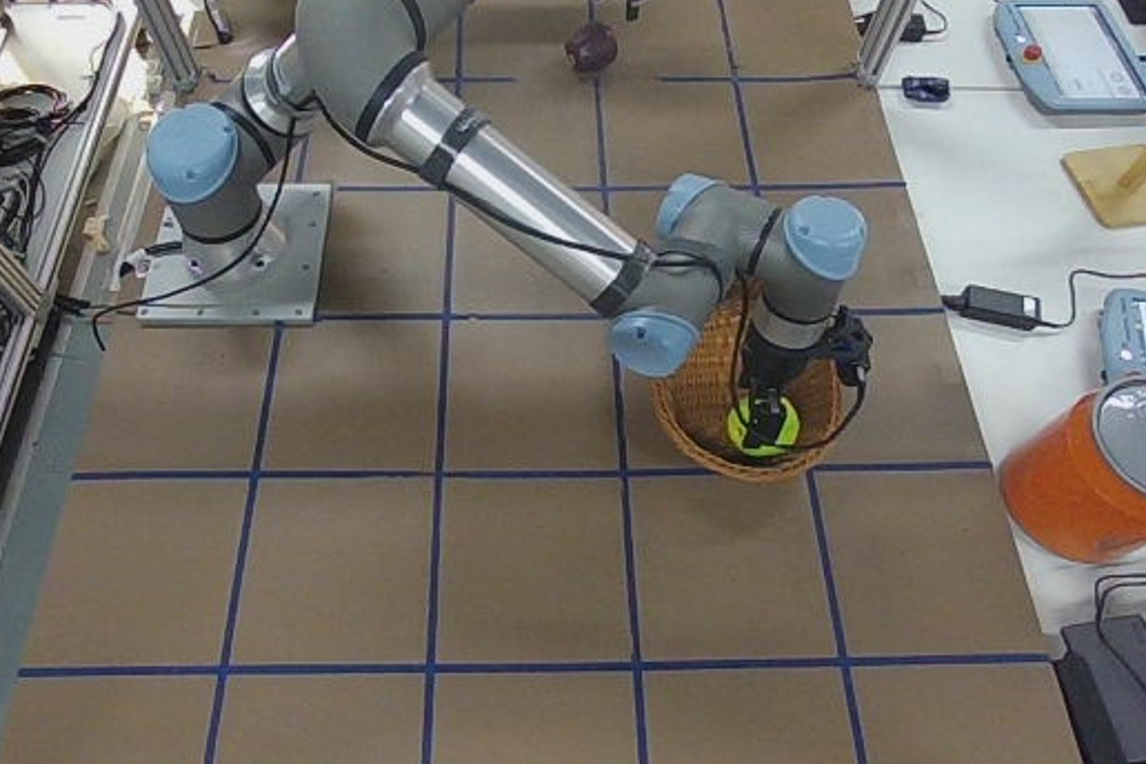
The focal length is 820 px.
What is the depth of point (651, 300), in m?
0.724
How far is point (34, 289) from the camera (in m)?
2.000
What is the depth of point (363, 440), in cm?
109.0
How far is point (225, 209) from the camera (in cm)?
107.3
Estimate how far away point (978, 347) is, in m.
1.240
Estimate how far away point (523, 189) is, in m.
0.727
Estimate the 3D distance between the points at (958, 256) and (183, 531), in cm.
123.0
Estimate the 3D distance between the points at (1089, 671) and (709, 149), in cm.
87.9
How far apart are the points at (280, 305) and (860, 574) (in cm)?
85.2
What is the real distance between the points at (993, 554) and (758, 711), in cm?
36.0
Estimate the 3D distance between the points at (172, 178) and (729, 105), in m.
0.894
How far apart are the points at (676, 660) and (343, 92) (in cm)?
71.2
